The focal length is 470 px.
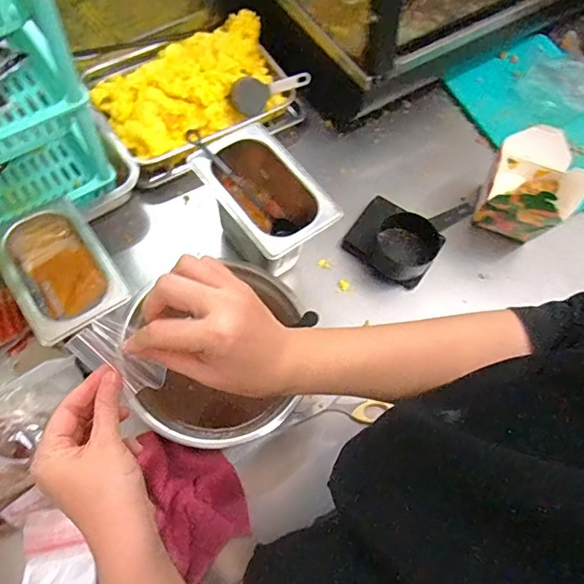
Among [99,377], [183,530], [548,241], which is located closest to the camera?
[99,377]

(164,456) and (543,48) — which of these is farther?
(543,48)

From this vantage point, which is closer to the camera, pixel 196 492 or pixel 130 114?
pixel 196 492

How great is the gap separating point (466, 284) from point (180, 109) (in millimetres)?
498

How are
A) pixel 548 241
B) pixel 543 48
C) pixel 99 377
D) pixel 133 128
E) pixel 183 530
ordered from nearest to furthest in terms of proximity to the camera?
pixel 99 377 → pixel 183 530 → pixel 133 128 → pixel 548 241 → pixel 543 48

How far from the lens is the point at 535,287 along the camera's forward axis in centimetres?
72.5

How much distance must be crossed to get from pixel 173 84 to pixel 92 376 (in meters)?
0.506

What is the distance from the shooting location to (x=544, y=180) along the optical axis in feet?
2.422

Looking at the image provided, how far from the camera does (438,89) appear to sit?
2.838ft

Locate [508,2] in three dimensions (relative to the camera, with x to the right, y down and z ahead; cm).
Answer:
(34.3, -46.2, 79.8)

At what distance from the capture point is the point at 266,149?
1.987ft

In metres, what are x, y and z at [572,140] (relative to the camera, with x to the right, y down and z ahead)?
(0.468, -0.253, 0.837)

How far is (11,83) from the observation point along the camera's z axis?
1.920 ft

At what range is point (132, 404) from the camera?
502 mm

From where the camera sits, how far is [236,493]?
0.536 m

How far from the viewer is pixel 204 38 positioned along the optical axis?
0.746 m

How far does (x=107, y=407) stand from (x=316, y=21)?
0.654 m

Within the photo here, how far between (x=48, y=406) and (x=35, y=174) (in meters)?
0.389

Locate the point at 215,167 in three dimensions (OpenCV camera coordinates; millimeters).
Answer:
(-97, -156, 587)

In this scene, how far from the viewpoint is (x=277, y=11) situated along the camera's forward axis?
0.768 m

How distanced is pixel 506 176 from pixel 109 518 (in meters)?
0.713

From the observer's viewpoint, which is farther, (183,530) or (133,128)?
(133,128)

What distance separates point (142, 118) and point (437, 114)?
498 millimetres
